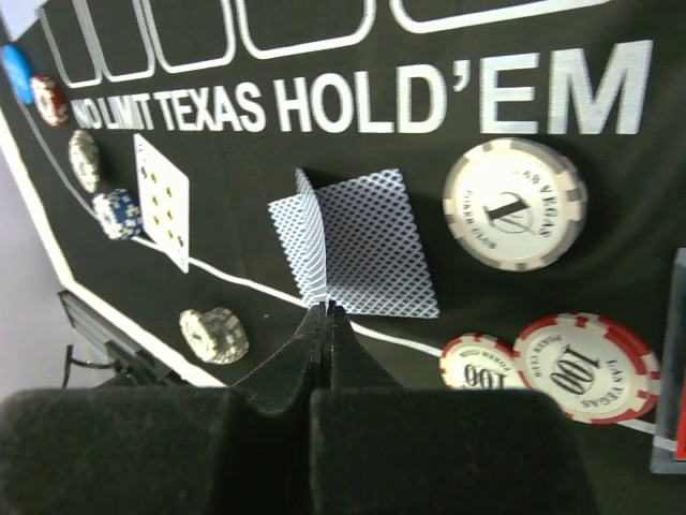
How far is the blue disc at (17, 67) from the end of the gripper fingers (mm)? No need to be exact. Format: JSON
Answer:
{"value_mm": 417}
